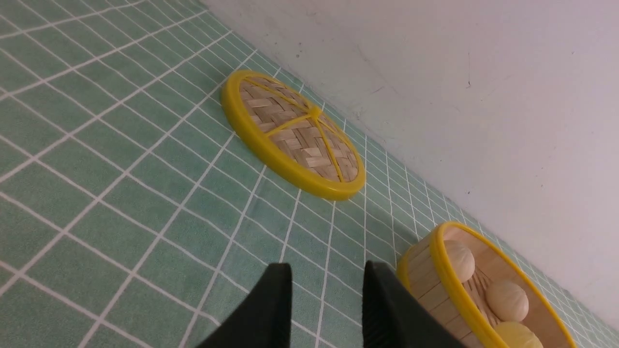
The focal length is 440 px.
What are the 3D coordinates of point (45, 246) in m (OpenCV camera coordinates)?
(-0.152, 0.038, 0.249)

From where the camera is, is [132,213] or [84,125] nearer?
[132,213]

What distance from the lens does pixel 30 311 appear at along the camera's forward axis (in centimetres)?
22.0

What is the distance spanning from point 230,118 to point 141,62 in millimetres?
107

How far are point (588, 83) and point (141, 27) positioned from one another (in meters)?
0.70

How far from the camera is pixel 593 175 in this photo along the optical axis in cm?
83.0

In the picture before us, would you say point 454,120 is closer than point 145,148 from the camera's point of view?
No

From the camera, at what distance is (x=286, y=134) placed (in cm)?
51.2

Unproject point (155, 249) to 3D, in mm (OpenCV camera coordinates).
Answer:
(-107, 48, 299)

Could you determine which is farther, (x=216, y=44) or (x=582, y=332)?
(x=582, y=332)

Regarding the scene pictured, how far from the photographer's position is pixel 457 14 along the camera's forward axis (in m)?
0.71

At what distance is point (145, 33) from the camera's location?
510mm

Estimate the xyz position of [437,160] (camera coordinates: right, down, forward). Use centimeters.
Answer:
(24.2, -3.7, 84.8)

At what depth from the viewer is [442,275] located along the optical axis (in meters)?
0.45

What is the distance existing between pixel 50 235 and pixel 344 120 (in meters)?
0.57

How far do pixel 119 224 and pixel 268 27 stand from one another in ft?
1.80

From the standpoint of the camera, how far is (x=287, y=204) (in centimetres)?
45.0

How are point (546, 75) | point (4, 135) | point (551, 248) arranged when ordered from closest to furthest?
1. point (4, 135)
2. point (546, 75)
3. point (551, 248)

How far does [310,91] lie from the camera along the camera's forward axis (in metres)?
0.76

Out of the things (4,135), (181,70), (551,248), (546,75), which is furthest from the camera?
(551,248)

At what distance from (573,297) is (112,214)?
3.294 ft

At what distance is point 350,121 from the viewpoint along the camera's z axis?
30.94 inches

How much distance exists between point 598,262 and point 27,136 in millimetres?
1045
